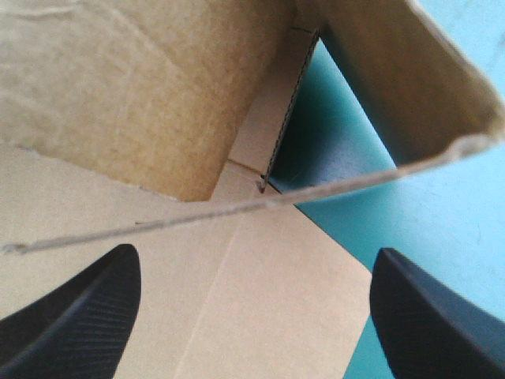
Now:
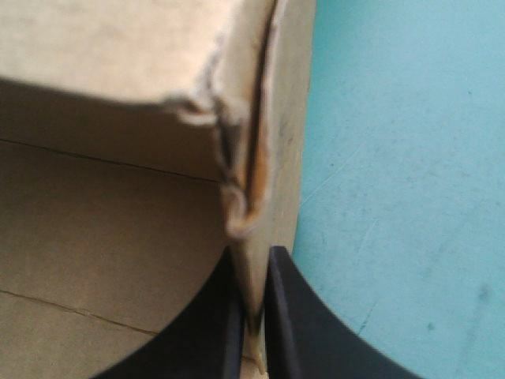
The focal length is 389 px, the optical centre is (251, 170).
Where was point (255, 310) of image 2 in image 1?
on the gripper
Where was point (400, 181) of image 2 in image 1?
out of view
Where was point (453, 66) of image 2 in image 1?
out of view
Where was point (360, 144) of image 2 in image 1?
out of view
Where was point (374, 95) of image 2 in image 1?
out of view
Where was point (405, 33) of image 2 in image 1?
out of view
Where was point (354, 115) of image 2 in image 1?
out of view
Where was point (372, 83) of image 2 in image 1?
out of view
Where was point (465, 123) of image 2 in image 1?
out of view
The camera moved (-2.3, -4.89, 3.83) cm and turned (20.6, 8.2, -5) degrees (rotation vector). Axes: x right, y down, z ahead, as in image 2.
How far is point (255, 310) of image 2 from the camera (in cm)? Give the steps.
Same point in image 1: it moves with the camera, so can't triangulate
Depth by eye ≈ 10.5 cm
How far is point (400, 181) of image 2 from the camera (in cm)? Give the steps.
Same point in image 1: out of view, so can't triangulate
Depth by eye ≈ 26.7 cm
